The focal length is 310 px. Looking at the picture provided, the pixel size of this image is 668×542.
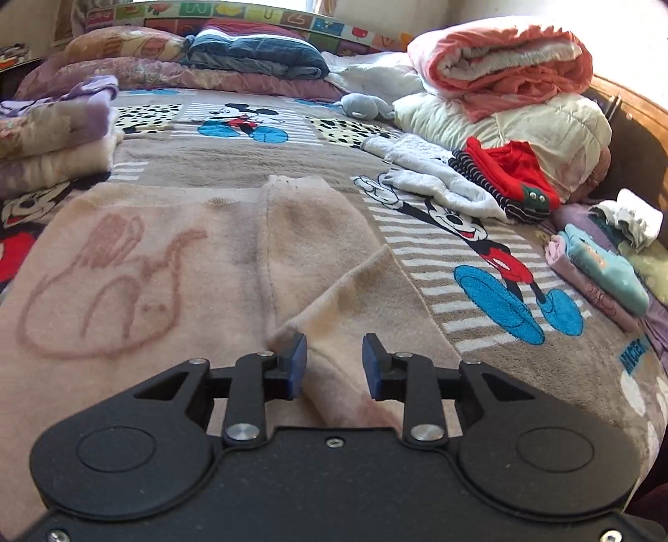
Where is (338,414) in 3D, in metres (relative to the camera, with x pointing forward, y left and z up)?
(0.146, -0.002, -0.074)

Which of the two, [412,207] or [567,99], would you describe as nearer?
[412,207]

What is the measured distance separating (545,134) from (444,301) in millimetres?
621

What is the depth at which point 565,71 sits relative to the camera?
58.8cm

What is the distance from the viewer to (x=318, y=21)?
1207 mm

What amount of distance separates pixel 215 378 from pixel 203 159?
1.289ft

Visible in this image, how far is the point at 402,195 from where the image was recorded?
459mm

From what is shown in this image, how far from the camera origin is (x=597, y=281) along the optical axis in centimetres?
36.5

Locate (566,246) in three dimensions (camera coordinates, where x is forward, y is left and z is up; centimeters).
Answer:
(42.8, -39.8, 3.9)

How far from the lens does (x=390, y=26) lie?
1.326m

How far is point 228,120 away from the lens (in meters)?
0.599

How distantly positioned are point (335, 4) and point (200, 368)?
1787 millimetres

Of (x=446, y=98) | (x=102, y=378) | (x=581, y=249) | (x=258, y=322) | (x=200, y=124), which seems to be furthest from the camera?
(x=446, y=98)

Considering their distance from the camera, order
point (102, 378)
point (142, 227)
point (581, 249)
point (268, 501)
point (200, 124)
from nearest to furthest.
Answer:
point (268, 501)
point (102, 378)
point (142, 227)
point (581, 249)
point (200, 124)

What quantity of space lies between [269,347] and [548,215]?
2.137 ft

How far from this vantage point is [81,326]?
14.6 centimetres

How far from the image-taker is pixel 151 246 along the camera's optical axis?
8.62 inches

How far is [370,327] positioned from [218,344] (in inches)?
3.92

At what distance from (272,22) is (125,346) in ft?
5.318

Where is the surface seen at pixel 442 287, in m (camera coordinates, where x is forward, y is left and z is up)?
(0.298, -0.107, -0.018)

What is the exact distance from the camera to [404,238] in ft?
1.184

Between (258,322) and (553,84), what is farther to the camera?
(553,84)
